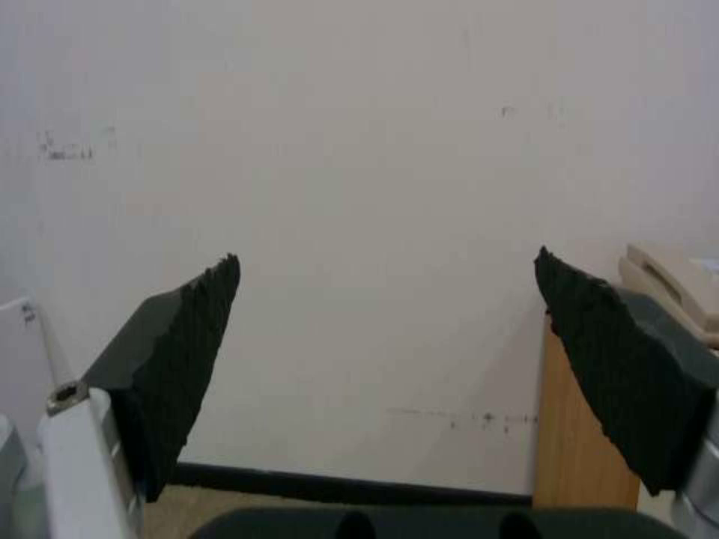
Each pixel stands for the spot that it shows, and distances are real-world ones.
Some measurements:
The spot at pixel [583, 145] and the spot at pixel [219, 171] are seventy-one centimetres apart.
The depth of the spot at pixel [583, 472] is fifty-six centimetres.
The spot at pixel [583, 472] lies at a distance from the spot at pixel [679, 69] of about fifty-three centimetres.
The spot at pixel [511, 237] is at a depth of seventy-one centimetres.
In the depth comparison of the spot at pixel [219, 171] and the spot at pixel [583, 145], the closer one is the spot at pixel [583, 145].
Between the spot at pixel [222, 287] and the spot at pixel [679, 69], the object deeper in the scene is the spot at pixel [679, 69].
